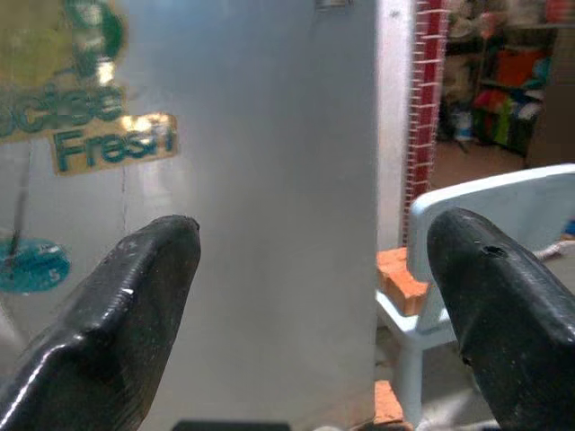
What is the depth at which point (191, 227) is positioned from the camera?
96 mm

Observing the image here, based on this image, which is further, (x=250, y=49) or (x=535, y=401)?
(x=250, y=49)

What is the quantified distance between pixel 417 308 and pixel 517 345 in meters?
0.837

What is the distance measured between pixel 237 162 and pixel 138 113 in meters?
0.109

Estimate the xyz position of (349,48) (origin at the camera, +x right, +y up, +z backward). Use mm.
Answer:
(66, 181, -394)

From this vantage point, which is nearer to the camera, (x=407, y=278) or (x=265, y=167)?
(x=265, y=167)

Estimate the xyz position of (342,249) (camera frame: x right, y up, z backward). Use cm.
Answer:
(7.4, -4.7, -50.3)

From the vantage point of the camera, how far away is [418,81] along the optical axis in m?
0.870

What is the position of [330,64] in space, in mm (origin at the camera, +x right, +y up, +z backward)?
(45, 163, -394)

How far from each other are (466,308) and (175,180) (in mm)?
346

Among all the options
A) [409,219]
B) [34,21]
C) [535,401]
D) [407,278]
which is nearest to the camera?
[535,401]

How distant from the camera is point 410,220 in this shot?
0.621m

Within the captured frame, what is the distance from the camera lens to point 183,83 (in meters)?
0.349

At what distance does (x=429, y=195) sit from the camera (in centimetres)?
60.0

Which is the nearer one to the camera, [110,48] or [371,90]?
[110,48]

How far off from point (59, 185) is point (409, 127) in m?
0.800

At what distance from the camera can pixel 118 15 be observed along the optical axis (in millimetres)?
310

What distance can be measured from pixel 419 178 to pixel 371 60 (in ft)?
2.050

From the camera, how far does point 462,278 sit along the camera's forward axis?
0.081 m

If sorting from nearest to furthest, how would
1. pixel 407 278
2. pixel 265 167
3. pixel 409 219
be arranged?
pixel 265 167, pixel 409 219, pixel 407 278

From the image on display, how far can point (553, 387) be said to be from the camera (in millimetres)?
62

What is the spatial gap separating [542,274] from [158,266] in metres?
0.073

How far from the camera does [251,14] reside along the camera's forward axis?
34.8 cm
